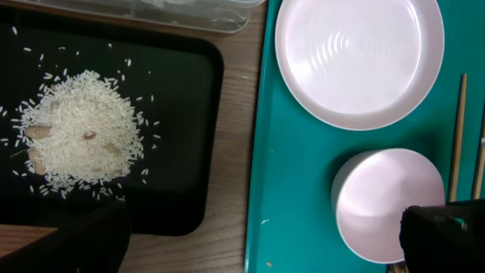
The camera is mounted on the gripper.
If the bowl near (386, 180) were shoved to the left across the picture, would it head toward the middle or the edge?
The middle.

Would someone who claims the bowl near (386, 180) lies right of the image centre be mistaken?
No.

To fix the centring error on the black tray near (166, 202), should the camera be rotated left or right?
Left.

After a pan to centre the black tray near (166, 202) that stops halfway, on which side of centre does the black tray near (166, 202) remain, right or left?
Left.

